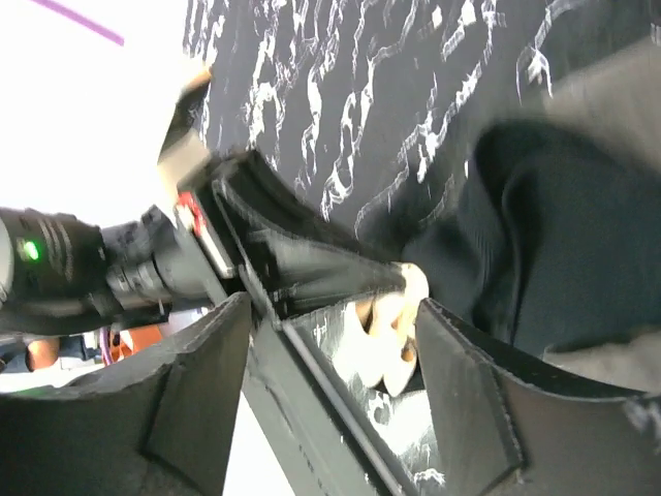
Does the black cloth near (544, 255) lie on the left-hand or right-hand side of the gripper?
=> right
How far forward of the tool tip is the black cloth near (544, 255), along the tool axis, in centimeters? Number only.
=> 4.1
